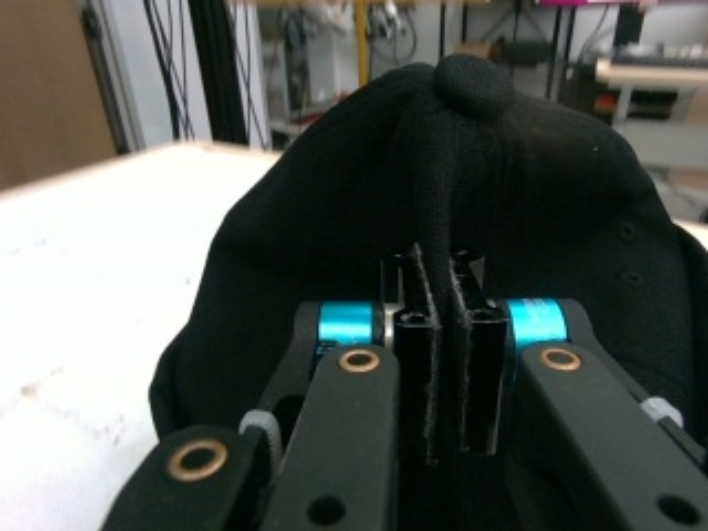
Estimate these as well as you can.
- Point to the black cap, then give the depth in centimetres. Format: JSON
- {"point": [527, 209], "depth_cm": 13.6}
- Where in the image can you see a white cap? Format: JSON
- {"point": null}
